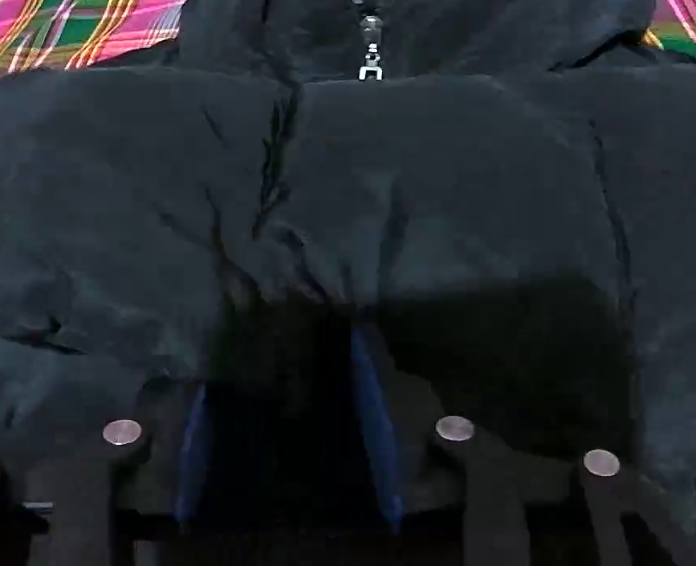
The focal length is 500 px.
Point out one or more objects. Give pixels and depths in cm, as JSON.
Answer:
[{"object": "jacket", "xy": [407, 186], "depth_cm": 14.2}]

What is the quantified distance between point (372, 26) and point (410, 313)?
5.58 inches

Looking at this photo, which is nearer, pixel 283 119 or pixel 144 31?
pixel 283 119

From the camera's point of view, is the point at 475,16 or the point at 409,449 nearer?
the point at 409,449

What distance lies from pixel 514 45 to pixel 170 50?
185 millimetres

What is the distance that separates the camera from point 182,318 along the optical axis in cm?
13.9

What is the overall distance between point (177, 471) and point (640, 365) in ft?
0.40

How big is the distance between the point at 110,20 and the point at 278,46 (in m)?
0.23

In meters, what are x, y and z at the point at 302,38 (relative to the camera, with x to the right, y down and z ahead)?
(-0.020, -0.117, 0.216)

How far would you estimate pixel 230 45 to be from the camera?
219 millimetres

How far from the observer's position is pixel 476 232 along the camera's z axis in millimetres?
135

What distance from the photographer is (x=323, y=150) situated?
15.3cm

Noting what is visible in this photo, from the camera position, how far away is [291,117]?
0.16 m

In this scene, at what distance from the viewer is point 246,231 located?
14.8 cm

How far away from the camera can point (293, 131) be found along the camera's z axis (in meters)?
0.16

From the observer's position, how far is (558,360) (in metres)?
0.13

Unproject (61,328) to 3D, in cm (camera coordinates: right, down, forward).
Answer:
(-9.4, 1.8, 14.4)
